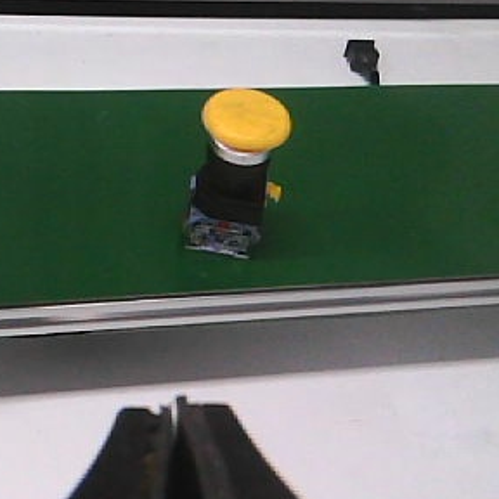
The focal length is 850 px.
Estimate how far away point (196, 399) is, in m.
0.430
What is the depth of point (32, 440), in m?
0.403
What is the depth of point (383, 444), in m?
0.424
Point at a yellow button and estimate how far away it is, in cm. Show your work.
Pixel: (243, 118)
Endpoints: (203, 120), (290, 120)
Span in the image = 290 − 203 = 87 px
True span ≈ 3.7 cm
Distance = focal length × true span / span in the image = 850 × 3.7 / 87 = 36.1 cm
